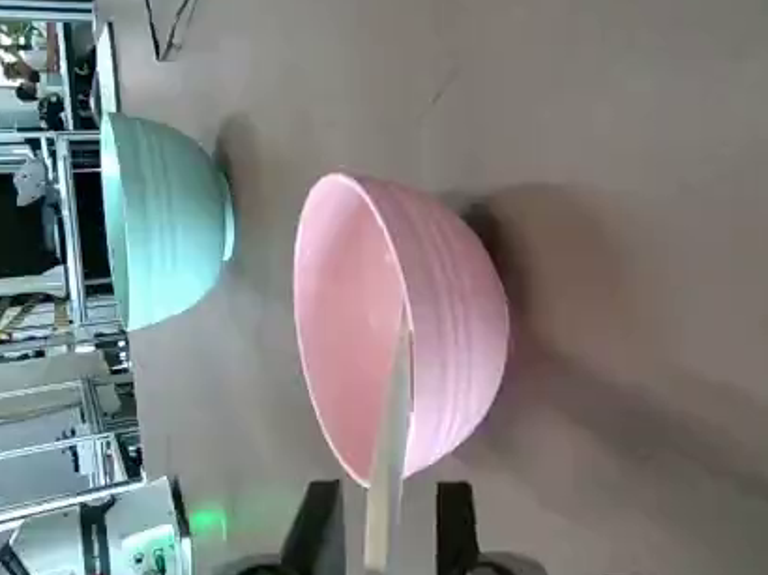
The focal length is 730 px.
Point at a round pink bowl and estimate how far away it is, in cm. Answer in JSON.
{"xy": [347, 296], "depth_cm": 32.6}
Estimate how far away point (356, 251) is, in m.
0.319
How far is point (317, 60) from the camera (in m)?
0.435
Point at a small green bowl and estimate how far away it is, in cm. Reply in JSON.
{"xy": [169, 208], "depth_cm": 59.0}
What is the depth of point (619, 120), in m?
0.217
